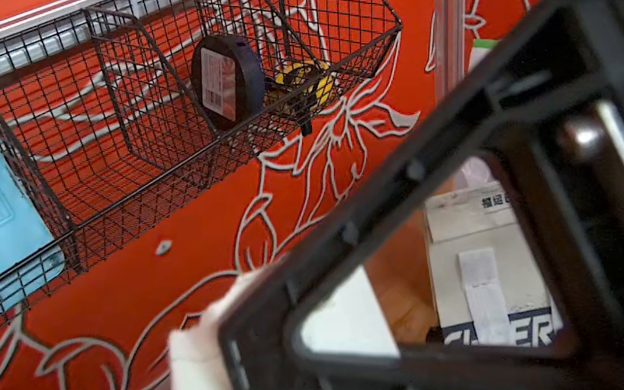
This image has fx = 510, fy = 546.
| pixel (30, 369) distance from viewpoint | 48.0 centimeters |
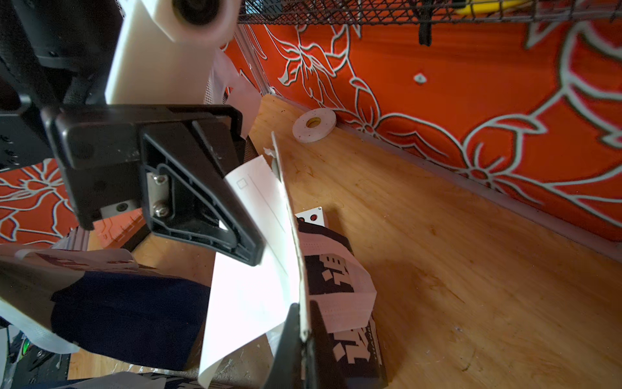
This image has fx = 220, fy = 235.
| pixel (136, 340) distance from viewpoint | 28.9 centimeters |
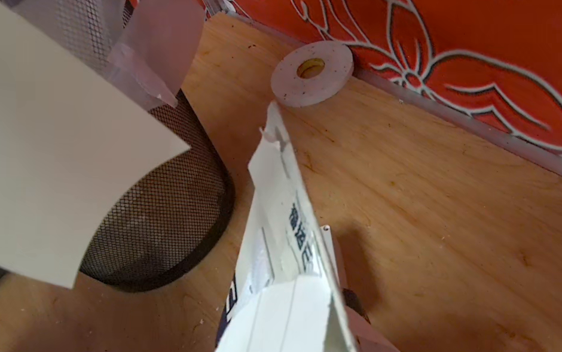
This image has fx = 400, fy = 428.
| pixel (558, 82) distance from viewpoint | 33.6 centimeters |
